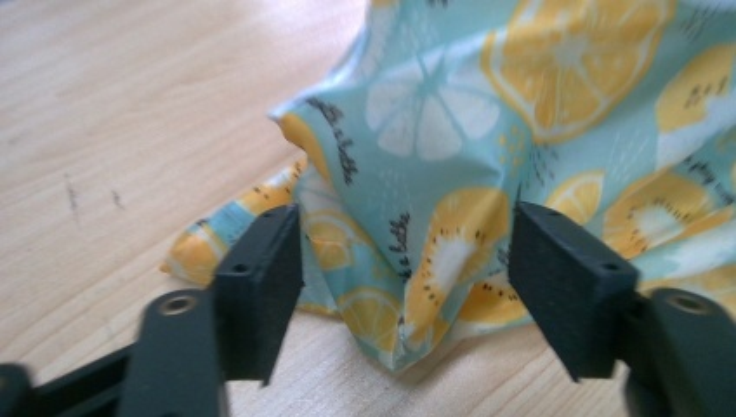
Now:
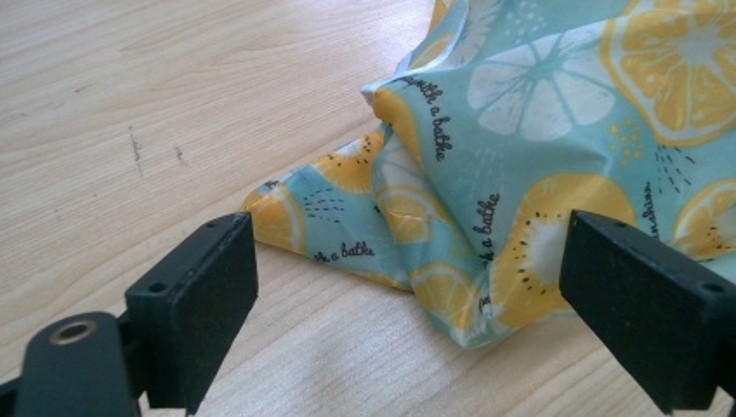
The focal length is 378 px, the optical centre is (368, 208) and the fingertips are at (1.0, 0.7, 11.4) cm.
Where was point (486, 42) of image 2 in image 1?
[385, 56]
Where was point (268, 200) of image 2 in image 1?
[193, 241]
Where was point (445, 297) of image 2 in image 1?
[371, 321]
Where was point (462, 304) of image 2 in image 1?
[390, 326]
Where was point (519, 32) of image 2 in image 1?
[414, 43]
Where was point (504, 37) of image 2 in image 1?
[400, 49]
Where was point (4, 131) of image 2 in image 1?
out of view
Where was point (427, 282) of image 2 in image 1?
[353, 307]
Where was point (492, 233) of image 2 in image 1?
[407, 251]
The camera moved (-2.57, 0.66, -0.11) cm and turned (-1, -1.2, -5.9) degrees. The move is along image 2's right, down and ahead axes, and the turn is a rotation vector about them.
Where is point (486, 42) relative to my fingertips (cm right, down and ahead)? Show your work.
Same point in image 1: (385, 56)
Lens distortion: small
Without the rotation = (385, 56) rotated by (1, 1.2, 5.9) degrees = (409, 51)
Shift in x = 409 - 486 = -77 px
Pixels from centre = 409 - 368 = 41 px
Depth = (focal length * move right - pixels from centre * move ahead) / shift = (378 * (-2.57) - 41 * (-0.11)) / (-77) = (-971.46 - (-4.51)) / (-77) = -966.95 / (-77) = 12.6 cm
Right of the camera = (x - centre x) * depth / focal length = (486 - 368) * 12.6 / 378 = 3.9 cm
Down from the camera = (y - centre y) * depth / focal length = (42 - 208) * 12.6 / 378 = -5.5 cm
From the fingertips = (right, down, depth) - fingertips = (3.9, -5.5, 12.6) - (1.0, 0.7, 11.4) = (2.9, -6.2, 1.2) cm
Would closing now pinch that exact spot? no
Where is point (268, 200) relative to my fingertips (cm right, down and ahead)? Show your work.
Same point in image 1: (193, 241)
Lens distortion: small
Without the rotation = (193, 241) rotated by (1, 1.2, 5.9) degrees = (201, 217)
Shift in x = 201 - 268 = -67 px
Pixels from centre = 201 - 368 = -167 px
Depth = (focal length * move right - pixels from centre * move ahead) / shift = (378 * (-2.57) - (-167) * (-0.11)) / (-67) = (-971.46 - 18.37) / (-67) = -989.83 / (-67) = 14.8 cm
Right of the camera = (x - centre x) * depth / focal length = (268 - 368) * 14.8 / 378 = -3.9 cm
Down from the camera = (y - centre y) * depth / focal length = (200 - 208) * 14.8 / 378 = -0.3 cm
From the fingertips = (right, down, depth) - fingertips = (-3.9, -0.3, 14.8) - (1.0, 0.7, 11.4) = (-4.9, -1.0, 3.4) cm
Would closing now pinch that exact spot? no
